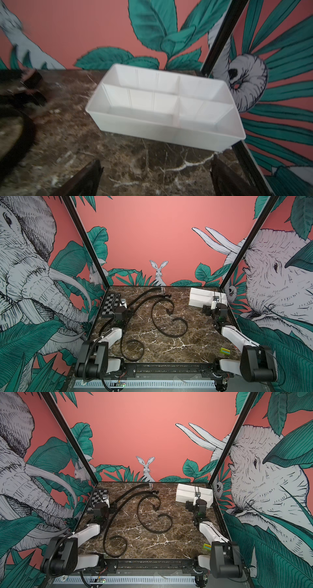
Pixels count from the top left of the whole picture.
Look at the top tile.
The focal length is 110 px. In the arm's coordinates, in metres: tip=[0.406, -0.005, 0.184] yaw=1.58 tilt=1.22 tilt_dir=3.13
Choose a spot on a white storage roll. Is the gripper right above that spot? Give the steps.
White storage roll: at (152, 131)
Spot straight below the gripper: (150, 189)
Gap right in the picture ≈ 0.000 m
Gap up in the picture ≈ 0.086 m
Picture right, in the arm's axes = (cos(yaw), sin(yaw)) = (cos(1.58), sin(1.58)) = (-0.009, 1.000)
Picture up, in the arm's axes = (-sin(yaw), cos(yaw)) = (-1.000, -0.009)
Move = gap right × picture right + gap up × picture up = 0.000 × (-0.009, 1.000) + 0.086 × (-1.000, -0.009) = (-0.086, -0.001) m
New position = tip + move = (0.406, -0.005) + (-0.086, -0.001) = (0.320, -0.006) m
Distance to move = √((-0.086)² + (-0.001)²) = 0.086 m
Lined up (within 0.02 m)? 0.086 ≥ 0.02, so no
